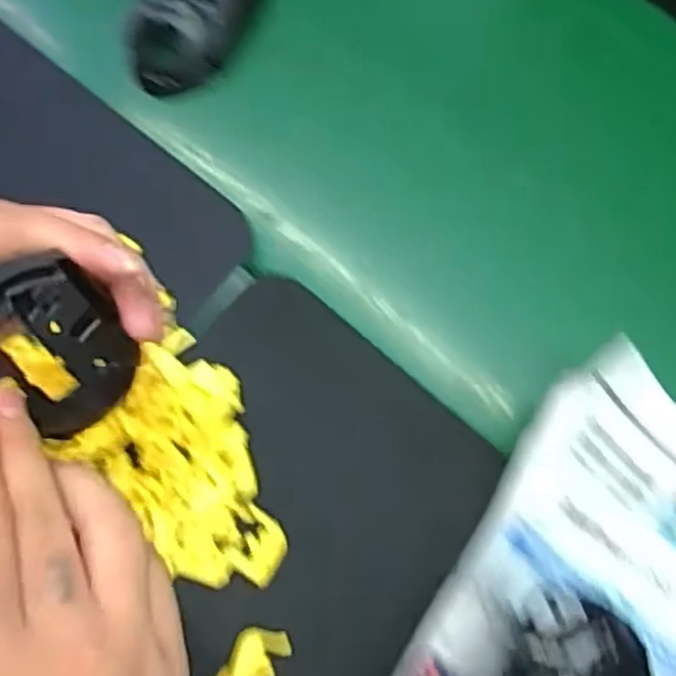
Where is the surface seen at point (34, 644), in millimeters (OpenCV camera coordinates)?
(-79, 79, 208)

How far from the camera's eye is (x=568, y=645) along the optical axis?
1.254 ft

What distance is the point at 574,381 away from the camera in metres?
0.364

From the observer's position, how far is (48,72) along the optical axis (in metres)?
0.470

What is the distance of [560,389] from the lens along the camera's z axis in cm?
36.5

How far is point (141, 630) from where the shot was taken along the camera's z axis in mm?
228

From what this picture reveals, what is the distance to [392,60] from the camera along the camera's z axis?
0.654 meters

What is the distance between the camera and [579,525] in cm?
38.9

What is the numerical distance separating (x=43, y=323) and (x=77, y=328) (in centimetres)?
1.3

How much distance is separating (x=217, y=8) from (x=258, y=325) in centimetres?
20.3

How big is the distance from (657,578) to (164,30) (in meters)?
0.427

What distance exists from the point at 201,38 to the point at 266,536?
0.297 metres

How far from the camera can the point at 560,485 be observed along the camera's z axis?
38.0 centimetres

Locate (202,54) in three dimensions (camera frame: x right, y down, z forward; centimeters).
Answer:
(-8.4, -18.0, 45.4)

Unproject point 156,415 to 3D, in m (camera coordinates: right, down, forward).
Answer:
(-0.096, 0.039, 0.406)

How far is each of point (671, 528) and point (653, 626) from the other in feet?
0.163

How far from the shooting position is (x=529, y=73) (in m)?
0.604
